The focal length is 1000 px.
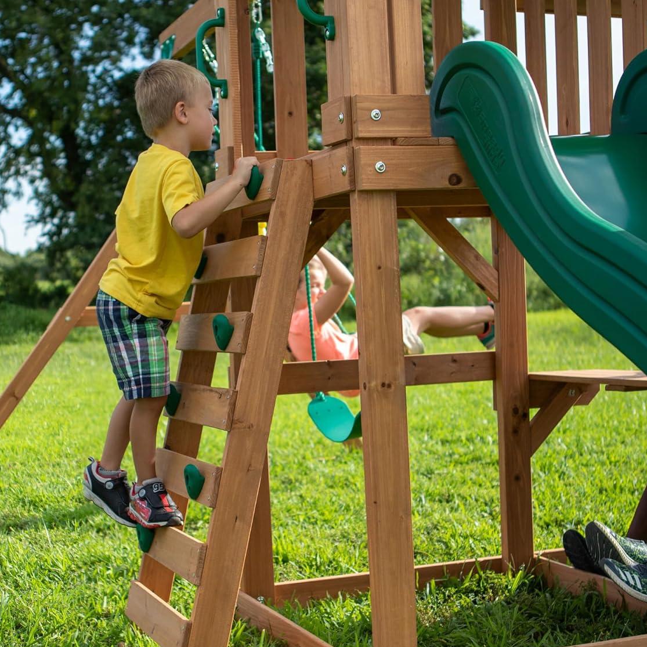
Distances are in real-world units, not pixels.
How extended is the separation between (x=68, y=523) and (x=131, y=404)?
1541 mm

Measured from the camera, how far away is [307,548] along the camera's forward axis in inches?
159

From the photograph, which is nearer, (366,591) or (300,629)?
(300,629)

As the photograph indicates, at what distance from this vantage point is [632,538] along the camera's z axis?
3.39 meters

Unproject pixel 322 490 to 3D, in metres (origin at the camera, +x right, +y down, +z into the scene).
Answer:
(-0.01, 0.86, 5.16)

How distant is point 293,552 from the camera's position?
13.0ft

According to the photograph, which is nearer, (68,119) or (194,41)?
(194,41)

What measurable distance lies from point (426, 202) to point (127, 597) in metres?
1.55

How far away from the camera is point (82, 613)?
3165mm

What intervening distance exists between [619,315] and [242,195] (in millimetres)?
1323

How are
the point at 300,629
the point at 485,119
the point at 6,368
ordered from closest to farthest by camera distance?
the point at 485,119, the point at 300,629, the point at 6,368

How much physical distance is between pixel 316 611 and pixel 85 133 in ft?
55.8

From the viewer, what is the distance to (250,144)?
136 inches

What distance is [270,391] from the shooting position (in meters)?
2.64

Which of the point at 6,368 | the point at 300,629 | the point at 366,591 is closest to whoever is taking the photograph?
the point at 300,629

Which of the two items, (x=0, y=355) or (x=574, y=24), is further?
(x=0, y=355)

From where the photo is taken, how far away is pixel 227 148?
10.6 ft

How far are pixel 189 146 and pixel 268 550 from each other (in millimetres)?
1390

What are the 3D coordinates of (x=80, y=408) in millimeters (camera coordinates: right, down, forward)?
(-1936, 676, 7964)

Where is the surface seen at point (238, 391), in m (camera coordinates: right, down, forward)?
(-0.22, 0.18, 2.61)

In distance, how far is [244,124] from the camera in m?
3.53

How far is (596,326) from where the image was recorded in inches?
82.2

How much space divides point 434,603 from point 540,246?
153 centimetres
